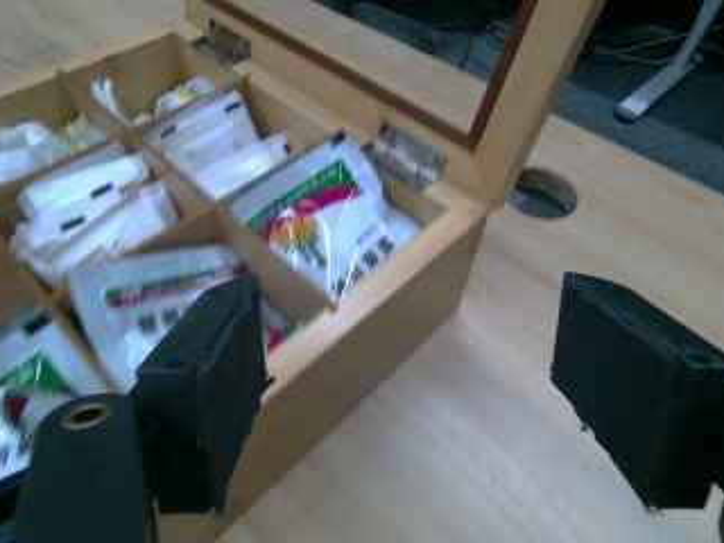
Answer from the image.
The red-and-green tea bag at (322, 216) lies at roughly 220 mm from the camera.
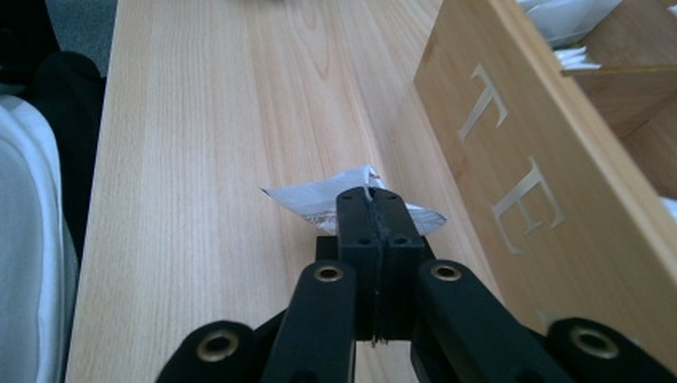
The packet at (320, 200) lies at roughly 132 mm from the camera.
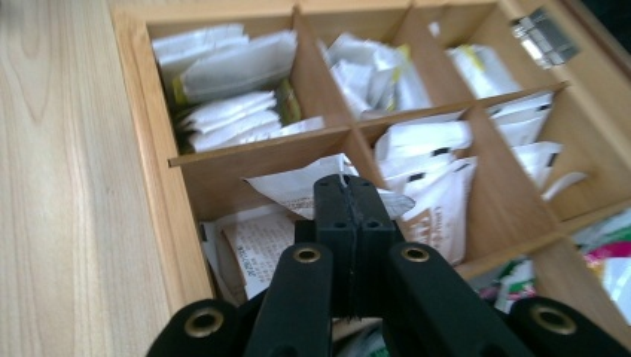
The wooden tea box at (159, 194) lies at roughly 105 mm from the camera.
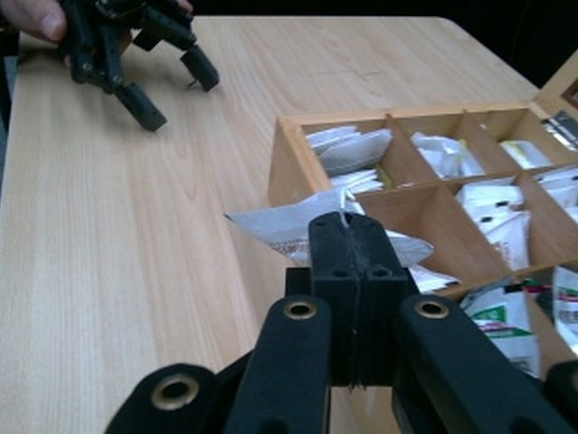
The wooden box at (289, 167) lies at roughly 252 mm from the camera.
